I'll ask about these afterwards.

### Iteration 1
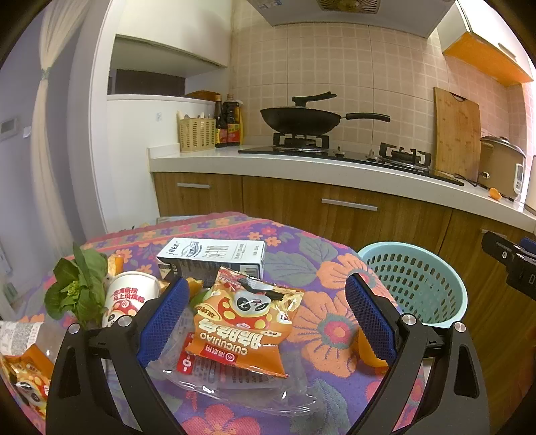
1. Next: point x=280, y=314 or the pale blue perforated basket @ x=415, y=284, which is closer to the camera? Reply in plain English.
It's point x=280, y=314.
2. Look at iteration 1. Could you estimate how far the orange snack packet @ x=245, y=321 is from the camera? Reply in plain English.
Maybe 15.5 centimeters.
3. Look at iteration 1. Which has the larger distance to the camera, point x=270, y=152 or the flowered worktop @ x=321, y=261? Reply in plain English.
That's point x=270, y=152.

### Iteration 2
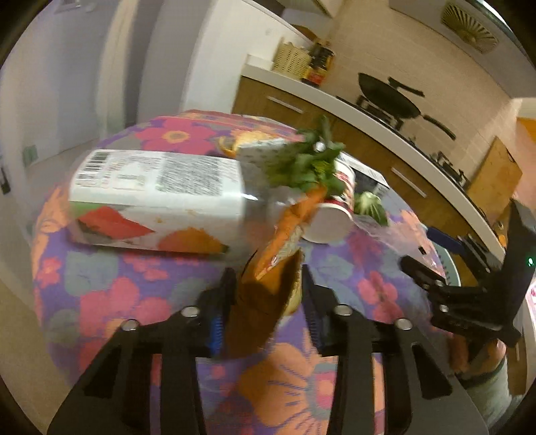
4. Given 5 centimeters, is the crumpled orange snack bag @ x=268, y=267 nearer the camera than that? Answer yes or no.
no
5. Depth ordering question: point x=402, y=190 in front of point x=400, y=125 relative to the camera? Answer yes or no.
yes
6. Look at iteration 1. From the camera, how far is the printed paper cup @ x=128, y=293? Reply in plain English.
Looks like 14.4 centimeters.

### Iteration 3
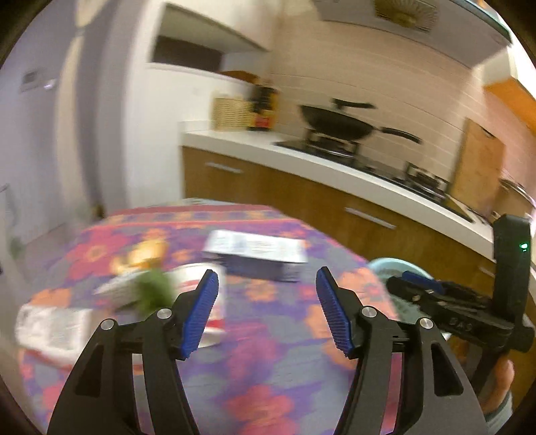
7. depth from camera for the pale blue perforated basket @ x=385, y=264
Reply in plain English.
It's about 46.1 centimeters away.
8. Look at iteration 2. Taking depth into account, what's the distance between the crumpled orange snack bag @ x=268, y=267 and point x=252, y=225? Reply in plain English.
Around 4.7 centimeters, point to point.

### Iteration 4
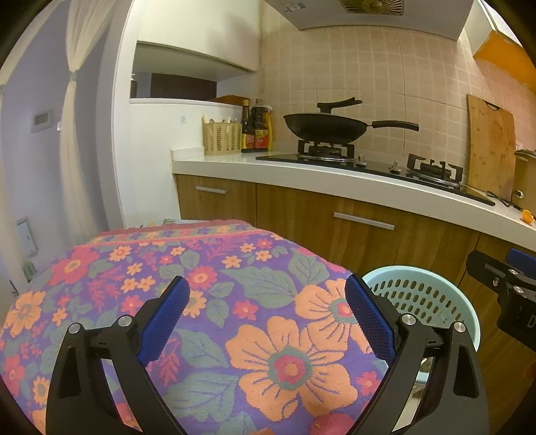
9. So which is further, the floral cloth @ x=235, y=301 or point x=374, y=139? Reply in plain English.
Farther: point x=374, y=139
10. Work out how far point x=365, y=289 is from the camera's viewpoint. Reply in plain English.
Point x=365, y=289 sits about 8.8 centimeters away.
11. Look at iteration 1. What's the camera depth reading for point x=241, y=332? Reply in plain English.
It's about 13.0 centimeters away.
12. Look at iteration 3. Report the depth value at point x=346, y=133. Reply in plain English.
Depth: 66.8 centimeters.
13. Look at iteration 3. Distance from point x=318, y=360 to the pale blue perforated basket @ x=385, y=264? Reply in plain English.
About 37.2 centimeters.
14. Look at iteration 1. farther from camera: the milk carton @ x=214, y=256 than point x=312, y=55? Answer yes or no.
no
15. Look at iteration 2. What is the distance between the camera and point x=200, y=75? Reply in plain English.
It's 49.7 centimeters away.
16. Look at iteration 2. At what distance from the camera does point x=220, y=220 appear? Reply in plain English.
Somewhere near 11.8 centimeters.
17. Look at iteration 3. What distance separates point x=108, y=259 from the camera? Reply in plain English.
Somewhere near 25.3 centimeters.
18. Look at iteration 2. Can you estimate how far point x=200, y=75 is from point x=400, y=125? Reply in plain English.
Approximately 80.3 centimeters.
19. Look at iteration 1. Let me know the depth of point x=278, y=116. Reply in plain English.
It's about 65.3 centimeters away.
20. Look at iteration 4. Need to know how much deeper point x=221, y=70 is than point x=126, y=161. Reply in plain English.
My estimate is 37.9 centimeters.
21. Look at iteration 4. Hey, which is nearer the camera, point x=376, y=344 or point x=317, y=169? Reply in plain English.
The nearer one is point x=376, y=344.
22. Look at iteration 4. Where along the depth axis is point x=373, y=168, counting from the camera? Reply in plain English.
Somewhere near 48.8 centimeters.
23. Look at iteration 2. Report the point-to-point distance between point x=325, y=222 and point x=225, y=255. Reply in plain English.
About 8.8 centimeters apart.
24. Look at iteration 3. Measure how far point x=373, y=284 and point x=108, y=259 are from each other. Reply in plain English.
It comes to 43.5 centimeters.
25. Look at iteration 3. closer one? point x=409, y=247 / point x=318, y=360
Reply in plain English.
Closer: point x=318, y=360
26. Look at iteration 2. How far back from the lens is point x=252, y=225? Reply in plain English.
Its depth is about 13.2 centimeters.
